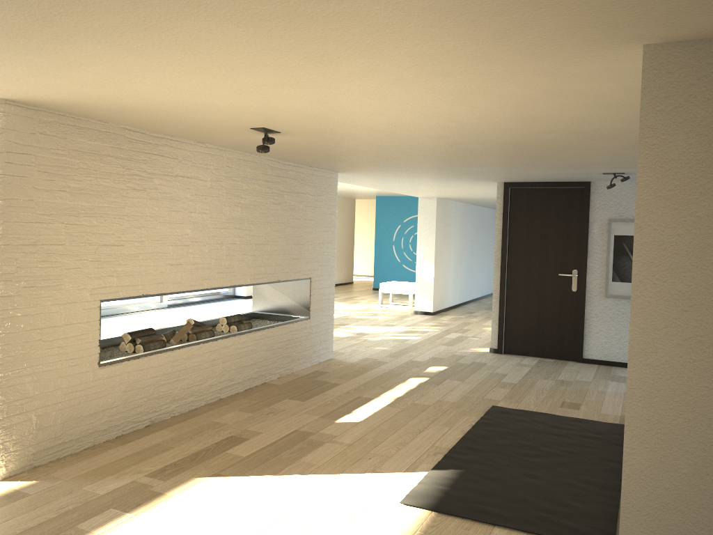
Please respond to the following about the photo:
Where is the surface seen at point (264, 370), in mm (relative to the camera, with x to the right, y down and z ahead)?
(-797, 964, 5376)

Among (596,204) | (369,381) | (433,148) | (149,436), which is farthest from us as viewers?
(596,204)

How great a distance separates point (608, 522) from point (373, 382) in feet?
9.33

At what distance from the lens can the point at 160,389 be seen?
13.9ft

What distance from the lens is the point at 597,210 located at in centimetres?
657

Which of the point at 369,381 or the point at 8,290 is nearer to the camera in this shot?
the point at 8,290

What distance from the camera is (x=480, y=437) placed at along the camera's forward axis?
13.3 feet

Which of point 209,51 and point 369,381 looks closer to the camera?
point 209,51

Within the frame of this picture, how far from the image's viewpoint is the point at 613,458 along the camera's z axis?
12.3 ft

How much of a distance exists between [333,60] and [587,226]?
5.06m

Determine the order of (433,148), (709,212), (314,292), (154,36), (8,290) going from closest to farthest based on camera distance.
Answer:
(709,212), (154,36), (8,290), (433,148), (314,292)

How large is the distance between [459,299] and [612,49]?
984 cm

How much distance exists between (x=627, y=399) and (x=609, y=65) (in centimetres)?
116

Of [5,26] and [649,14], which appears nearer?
[649,14]

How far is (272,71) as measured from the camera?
2.41 m

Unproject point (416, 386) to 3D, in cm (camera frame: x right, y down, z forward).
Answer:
(52, 112, 541)

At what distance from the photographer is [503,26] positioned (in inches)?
71.7

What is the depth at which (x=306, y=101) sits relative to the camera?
9.67 feet

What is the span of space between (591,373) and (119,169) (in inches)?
189

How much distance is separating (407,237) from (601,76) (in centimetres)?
1171

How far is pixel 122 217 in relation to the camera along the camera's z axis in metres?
3.84

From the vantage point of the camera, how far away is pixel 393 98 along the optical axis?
283 centimetres

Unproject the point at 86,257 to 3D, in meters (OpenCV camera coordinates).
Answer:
(-1.58, -0.01, 3.61)
